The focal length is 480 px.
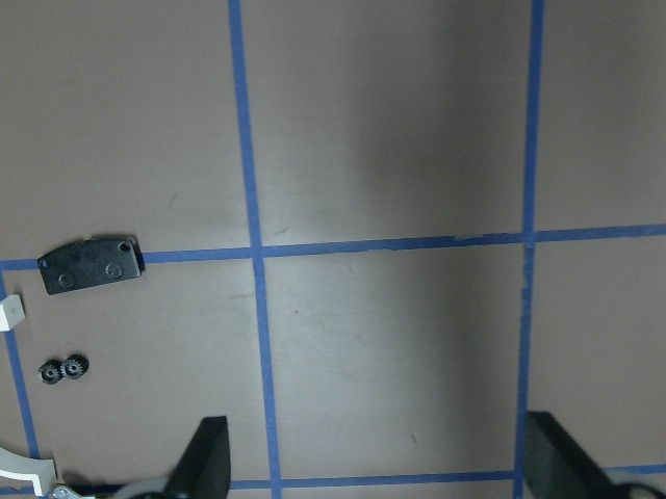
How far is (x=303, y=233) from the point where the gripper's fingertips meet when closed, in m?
0.281

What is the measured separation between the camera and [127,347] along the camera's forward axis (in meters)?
0.457

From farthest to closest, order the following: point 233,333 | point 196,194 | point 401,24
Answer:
point 233,333 → point 196,194 → point 401,24

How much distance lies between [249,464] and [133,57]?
15.36 inches

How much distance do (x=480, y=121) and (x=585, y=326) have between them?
0.212 metres

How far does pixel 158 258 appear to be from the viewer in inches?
17.19

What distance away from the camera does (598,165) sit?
41.0cm

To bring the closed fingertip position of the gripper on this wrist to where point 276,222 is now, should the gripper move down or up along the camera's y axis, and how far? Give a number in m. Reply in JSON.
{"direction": "up", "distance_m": 0.083}

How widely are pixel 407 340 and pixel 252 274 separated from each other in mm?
155

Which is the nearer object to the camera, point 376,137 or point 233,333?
point 376,137

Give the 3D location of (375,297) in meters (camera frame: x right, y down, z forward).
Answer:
(0.036, 0.042, 0.440)

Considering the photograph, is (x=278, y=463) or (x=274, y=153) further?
(x=278, y=463)

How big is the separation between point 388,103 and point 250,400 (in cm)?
30.3

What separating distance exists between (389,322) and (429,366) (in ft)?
0.189

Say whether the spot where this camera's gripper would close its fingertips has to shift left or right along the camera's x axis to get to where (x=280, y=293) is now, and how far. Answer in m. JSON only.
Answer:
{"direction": "left", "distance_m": 0.063}

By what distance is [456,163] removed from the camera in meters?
0.412

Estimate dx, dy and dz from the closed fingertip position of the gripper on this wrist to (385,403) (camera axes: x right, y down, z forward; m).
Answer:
(0.035, 0.089, 0.303)

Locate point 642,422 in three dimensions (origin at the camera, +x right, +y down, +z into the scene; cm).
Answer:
(29.5, 16.5, 46.1)

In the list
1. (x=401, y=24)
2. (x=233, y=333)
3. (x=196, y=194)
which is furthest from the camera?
(x=233, y=333)

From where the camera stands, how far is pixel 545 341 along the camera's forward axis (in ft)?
1.463

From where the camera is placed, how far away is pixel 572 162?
0.410 metres

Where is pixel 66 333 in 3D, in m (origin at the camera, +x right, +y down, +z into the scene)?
(-0.255, 0.077, 0.455)

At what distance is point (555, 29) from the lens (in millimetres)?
387

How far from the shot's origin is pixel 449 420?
46.5cm

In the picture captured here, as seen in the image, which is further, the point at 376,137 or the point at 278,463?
the point at 278,463

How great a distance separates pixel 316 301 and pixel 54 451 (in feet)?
1.017

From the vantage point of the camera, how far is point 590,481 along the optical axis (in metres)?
0.110
